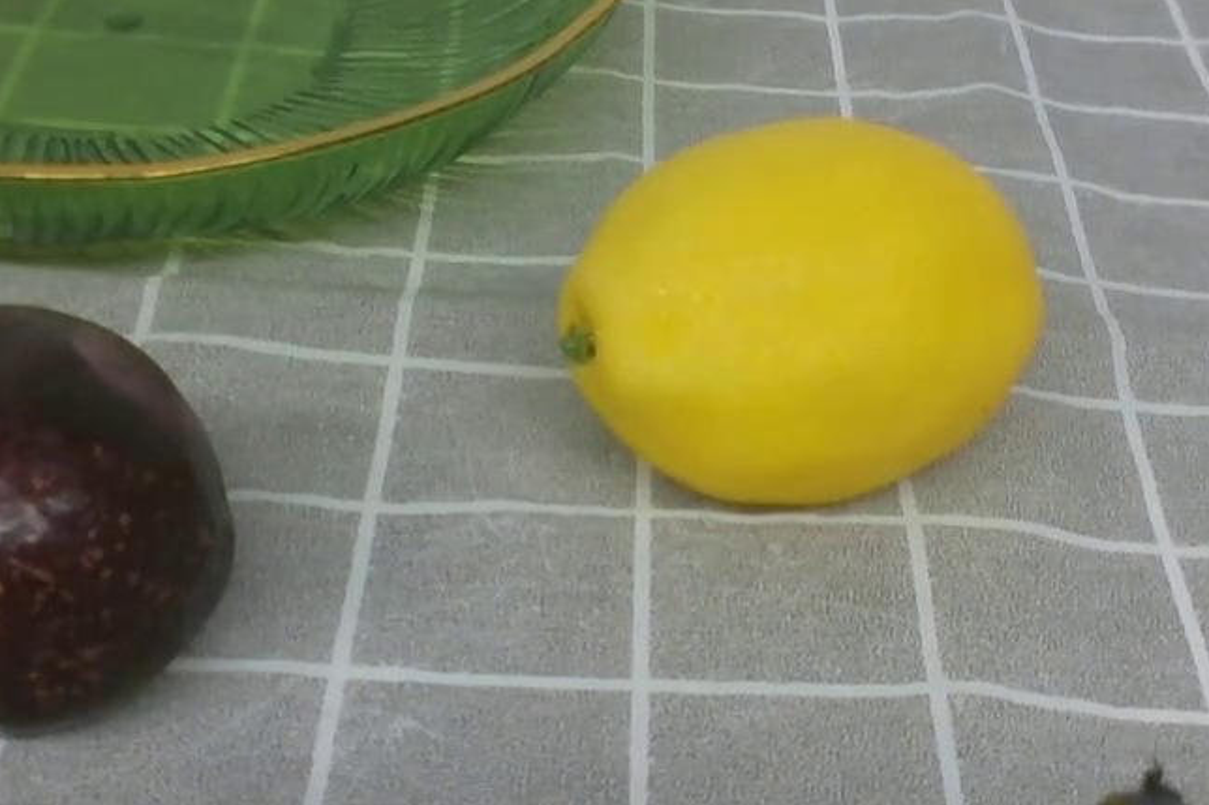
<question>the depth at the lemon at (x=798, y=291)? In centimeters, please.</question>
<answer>27.2 centimeters</answer>
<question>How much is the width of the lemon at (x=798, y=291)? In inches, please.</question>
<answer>3.2 inches</answer>
